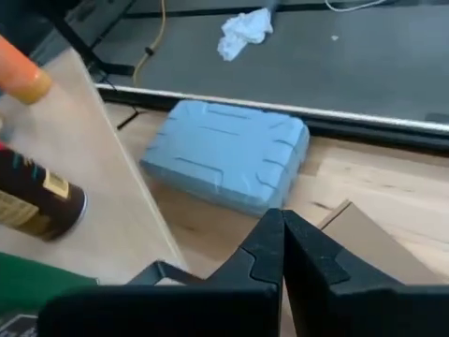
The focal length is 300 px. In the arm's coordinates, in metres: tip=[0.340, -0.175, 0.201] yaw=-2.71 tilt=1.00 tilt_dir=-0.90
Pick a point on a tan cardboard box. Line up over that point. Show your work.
Tan cardboard box: at (346, 225)
Where the gripper would land: (346, 313)
Offset right in the picture ≈ 0.016 m
Offset up in the picture ≈ 0.062 m
Picture right, in the arm's axes = (cos(yaw), sin(yaw)) = (cos(-2.71), sin(-2.71)) = (-0.908, -0.418)
Picture up, in the arm's axes = (-sin(yaw), cos(yaw)) = (0.418, -0.908)
Move = offset right * picture right + offset up * picture up = 0.016 * (-0.908, -0.418) + 0.062 * (0.418, -0.908) = (0.011, -0.063) m
Goal = tip + move = (0.340, -0.175) + (0.011, -0.063) = (0.351, -0.238) m
Distance to move = sqrt(0.011^2 + (-0.063)^2) = 0.064 m
Lined up before the move (within 0.02 m)? 0.064 >= 0.02, so no
